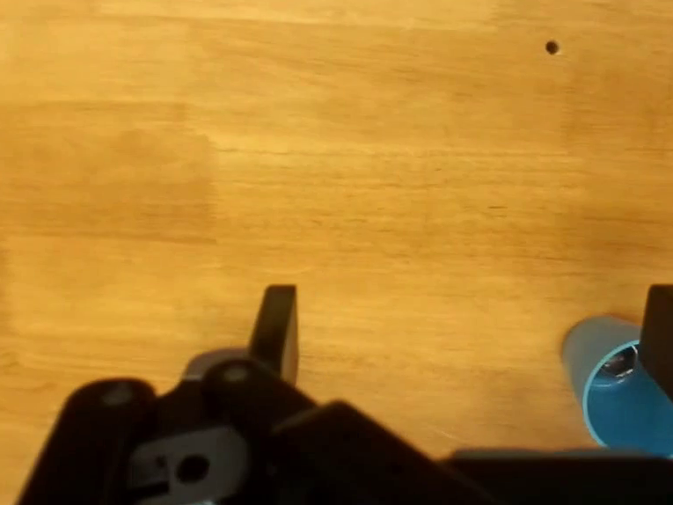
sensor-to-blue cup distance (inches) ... 16
